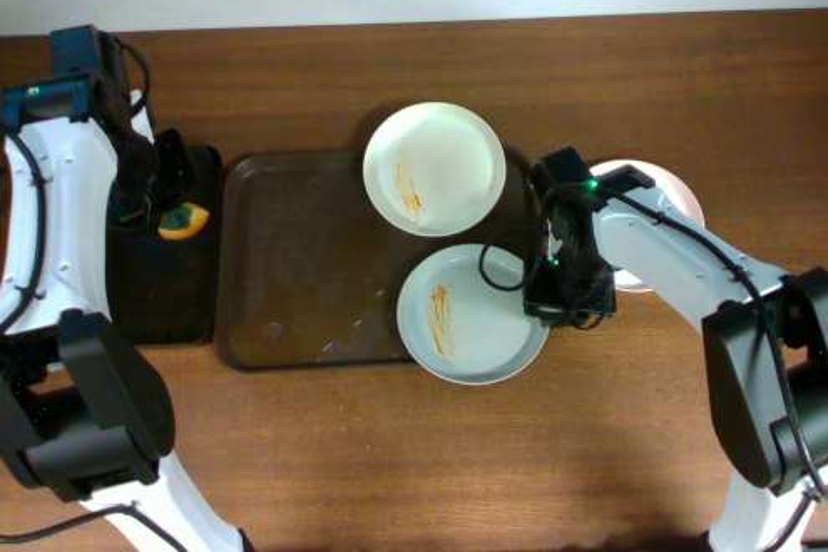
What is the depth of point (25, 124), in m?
0.561
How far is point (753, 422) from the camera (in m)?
0.483
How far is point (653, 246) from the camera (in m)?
0.589
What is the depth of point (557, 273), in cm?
79.6
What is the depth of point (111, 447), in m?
0.493
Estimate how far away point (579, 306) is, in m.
0.818
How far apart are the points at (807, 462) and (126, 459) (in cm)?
44.5
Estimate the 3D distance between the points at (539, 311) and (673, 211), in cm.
23.9
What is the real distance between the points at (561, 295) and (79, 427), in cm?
48.0
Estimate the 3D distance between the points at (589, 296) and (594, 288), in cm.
1.8
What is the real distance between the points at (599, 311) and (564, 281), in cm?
6.1
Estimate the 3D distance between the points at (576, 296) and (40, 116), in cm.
51.4
